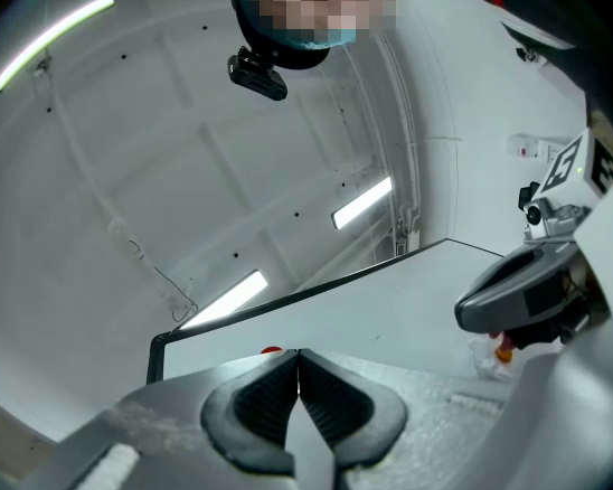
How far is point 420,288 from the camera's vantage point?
1.039 feet

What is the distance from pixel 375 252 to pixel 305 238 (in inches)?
67.47

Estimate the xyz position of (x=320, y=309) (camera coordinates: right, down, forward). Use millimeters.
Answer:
(23, 103, 259)

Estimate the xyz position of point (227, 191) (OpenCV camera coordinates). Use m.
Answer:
(-1.000, -0.703, 2.015)

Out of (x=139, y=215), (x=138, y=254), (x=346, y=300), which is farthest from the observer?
(x=139, y=215)

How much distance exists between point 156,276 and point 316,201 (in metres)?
2.389

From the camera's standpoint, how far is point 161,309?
1.598 m

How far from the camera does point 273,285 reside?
8.526 feet

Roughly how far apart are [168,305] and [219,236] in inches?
42.02

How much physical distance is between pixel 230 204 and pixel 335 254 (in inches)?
79.97

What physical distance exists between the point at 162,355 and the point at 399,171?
12.201 ft

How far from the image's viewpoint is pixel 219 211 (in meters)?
2.002

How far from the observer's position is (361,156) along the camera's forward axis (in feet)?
10.362

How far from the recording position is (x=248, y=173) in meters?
2.117

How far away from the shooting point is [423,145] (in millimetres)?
2521

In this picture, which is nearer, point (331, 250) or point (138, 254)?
point (138, 254)

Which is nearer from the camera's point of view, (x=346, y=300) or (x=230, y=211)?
(x=346, y=300)

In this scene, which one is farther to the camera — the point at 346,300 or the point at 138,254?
the point at 138,254

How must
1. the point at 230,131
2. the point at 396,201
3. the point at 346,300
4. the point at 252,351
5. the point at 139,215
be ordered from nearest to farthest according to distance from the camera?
the point at 252,351 → the point at 346,300 → the point at 139,215 → the point at 230,131 → the point at 396,201

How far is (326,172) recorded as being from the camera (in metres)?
2.809

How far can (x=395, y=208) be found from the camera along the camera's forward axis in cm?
313.7

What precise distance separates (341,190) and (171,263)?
9.539 feet

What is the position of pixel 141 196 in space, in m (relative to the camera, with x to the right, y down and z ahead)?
(-1.877, -0.620, 1.431)
